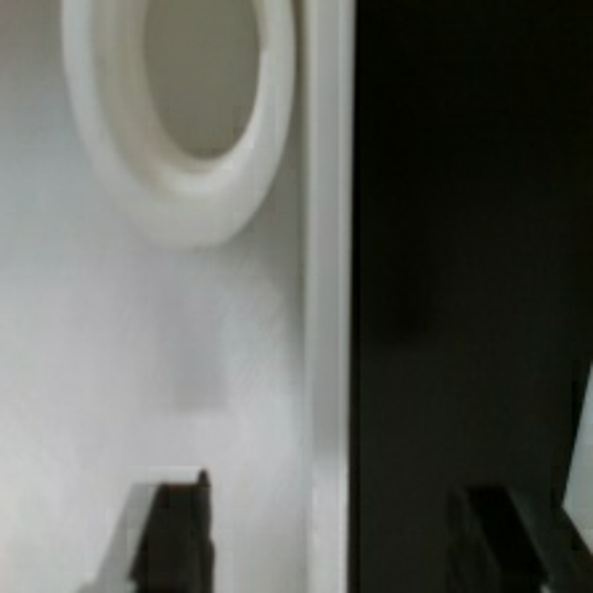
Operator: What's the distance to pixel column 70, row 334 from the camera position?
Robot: Somewhere near 0.096 meters.
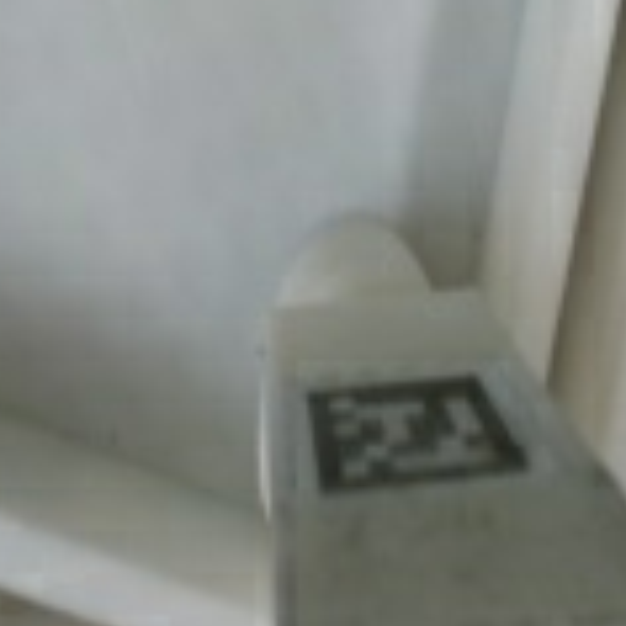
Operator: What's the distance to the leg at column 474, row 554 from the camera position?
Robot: Somewhere near 0.066 meters.
